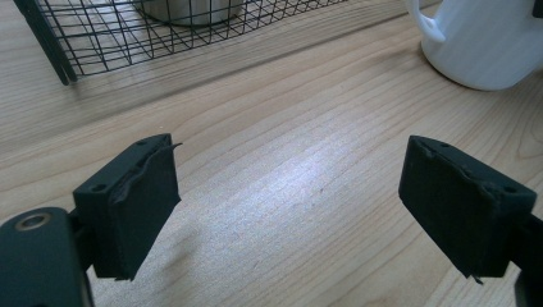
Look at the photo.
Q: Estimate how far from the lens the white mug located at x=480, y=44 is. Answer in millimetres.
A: 188 millimetres
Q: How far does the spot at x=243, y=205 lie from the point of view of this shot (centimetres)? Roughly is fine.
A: 13 centimetres
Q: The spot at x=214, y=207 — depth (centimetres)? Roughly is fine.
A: 13 centimetres
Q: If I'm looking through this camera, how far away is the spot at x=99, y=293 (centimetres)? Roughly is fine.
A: 11 centimetres
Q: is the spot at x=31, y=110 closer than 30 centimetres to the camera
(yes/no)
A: yes
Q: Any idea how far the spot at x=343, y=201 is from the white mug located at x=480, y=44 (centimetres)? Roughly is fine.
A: 15 centimetres
